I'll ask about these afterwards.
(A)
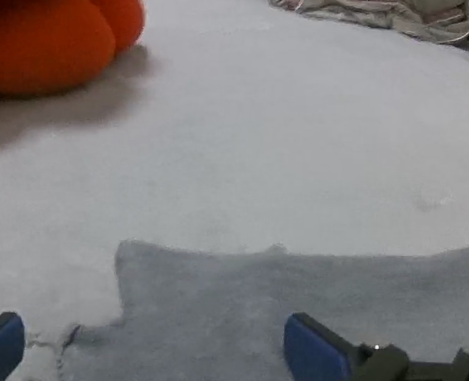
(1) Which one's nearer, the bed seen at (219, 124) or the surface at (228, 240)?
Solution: the surface at (228, 240)
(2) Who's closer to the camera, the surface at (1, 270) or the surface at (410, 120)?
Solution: the surface at (1, 270)
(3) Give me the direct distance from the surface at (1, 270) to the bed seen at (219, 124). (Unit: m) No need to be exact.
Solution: 0.21 m
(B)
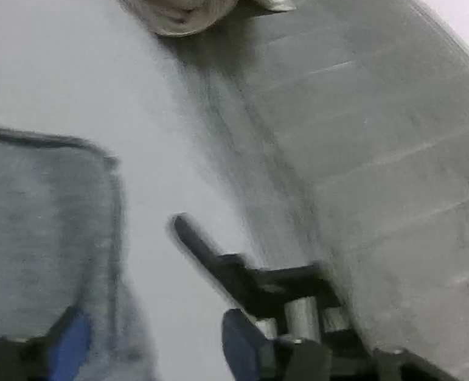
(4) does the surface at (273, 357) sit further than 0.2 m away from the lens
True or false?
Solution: false
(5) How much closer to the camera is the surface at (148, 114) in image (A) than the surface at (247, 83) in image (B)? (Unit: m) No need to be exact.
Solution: 0.61 m
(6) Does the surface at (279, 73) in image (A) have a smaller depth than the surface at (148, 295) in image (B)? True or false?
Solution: false
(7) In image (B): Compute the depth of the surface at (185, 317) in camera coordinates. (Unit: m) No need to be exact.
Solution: 0.40 m
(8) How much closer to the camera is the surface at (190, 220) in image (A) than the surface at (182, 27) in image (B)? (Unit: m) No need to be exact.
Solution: 0.69 m
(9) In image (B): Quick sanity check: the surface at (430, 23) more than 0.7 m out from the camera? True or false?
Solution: true
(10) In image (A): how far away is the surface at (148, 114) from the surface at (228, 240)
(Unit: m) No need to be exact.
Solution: 0.16 m
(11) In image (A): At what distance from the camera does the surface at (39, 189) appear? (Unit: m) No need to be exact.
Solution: 0.24 m
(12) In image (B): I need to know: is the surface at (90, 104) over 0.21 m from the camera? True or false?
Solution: true
